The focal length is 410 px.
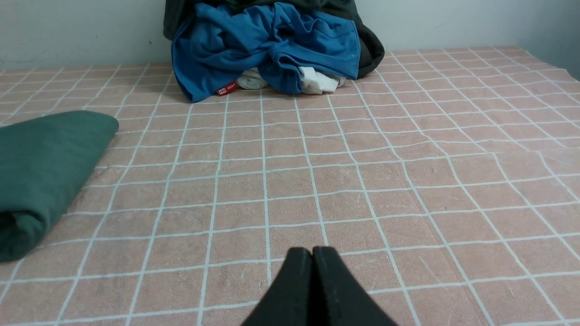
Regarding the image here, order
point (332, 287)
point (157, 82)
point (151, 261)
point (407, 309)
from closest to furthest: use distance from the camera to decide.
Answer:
point (332, 287) → point (407, 309) → point (151, 261) → point (157, 82)

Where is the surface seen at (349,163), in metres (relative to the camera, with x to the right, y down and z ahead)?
(0.056, -0.008, 0.455)

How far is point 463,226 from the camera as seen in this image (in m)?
0.37

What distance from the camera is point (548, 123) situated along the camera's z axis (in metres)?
0.52

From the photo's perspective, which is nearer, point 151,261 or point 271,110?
point 151,261

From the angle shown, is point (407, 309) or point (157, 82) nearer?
point (407, 309)

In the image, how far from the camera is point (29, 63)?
0.72 m

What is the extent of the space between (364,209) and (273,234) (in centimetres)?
9.2

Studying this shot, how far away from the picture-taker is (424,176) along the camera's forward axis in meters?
0.43

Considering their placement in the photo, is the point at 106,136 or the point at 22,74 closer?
the point at 106,136

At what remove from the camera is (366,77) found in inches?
25.84

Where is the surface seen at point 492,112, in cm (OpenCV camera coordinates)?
(25.7, -7.7, 54.7)

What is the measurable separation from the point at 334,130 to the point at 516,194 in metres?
0.22

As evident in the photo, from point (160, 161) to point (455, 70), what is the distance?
48.3 centimetres

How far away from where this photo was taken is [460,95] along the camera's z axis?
23.34 inches

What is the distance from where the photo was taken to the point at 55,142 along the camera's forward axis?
0.40 metres

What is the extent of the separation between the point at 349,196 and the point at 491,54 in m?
0.49

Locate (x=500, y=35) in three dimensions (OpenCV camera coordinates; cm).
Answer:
(37.1, -24.8, 75.8)

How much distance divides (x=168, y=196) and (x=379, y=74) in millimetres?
408

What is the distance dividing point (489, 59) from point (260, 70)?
0.40m

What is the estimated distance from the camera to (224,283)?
31.9 cm

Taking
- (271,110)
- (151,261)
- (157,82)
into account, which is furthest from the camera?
(157,82)

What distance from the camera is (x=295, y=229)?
368mm
